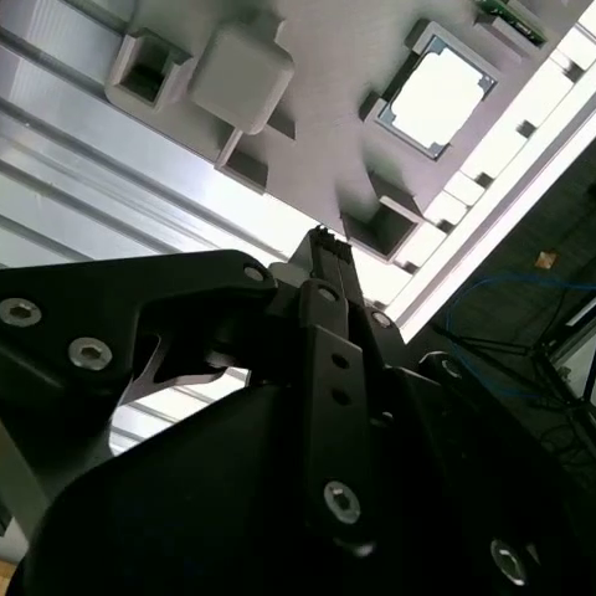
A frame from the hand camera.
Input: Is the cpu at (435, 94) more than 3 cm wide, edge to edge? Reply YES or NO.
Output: YES.
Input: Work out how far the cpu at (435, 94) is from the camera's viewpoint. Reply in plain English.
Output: The cpu at (435, 94) sits 28.3 cm from the camera.
